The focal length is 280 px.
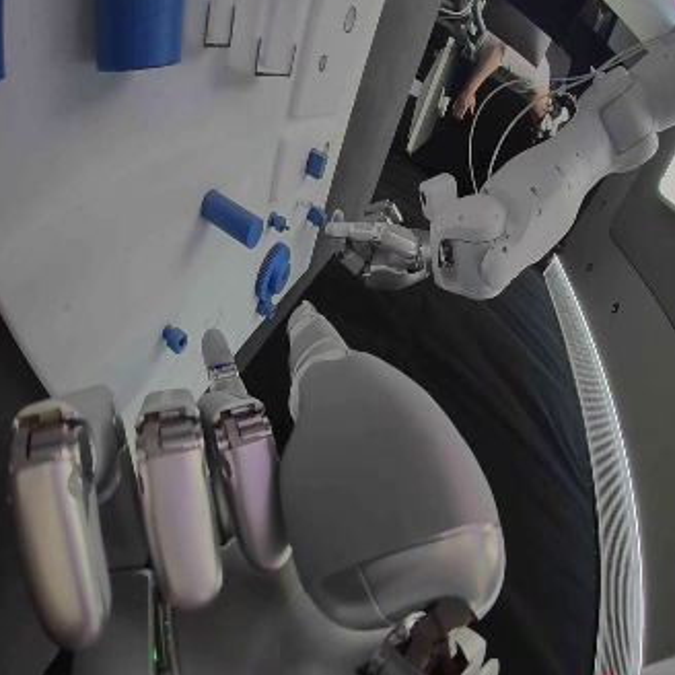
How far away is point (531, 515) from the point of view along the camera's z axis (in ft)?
3.152

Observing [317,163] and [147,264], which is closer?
[147,264]

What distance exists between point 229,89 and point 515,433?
1.462 metres

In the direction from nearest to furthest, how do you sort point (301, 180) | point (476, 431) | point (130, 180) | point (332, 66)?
point (130, 180), point (332, 66), point (301, 180), point (476, 431)

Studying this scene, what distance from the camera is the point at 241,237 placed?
5.69 inches

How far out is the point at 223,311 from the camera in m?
0.257

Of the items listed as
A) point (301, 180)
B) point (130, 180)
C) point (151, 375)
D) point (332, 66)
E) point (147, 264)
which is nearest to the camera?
point (130, 180)

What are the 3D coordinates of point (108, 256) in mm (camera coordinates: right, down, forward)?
(-103, -32, 97)

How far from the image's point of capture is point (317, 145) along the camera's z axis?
27.0 cm

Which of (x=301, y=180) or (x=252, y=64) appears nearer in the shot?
(x=252, y=64)

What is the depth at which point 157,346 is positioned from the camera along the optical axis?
0.159 meters

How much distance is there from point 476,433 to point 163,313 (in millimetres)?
1186

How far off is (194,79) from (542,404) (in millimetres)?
1851

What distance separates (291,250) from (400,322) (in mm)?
884

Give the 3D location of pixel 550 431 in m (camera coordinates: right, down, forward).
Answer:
(1.224, 0.396, 1.292)

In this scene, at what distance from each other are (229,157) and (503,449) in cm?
131.4

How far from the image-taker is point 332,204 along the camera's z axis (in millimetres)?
457

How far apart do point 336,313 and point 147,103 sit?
959mm

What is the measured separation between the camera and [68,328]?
0.283ft

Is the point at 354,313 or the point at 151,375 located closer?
the point at 151,375

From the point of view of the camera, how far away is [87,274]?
0.292ft

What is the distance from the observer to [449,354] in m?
1.220

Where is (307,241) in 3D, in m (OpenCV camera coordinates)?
(-0.044, -0.118, 0.414)
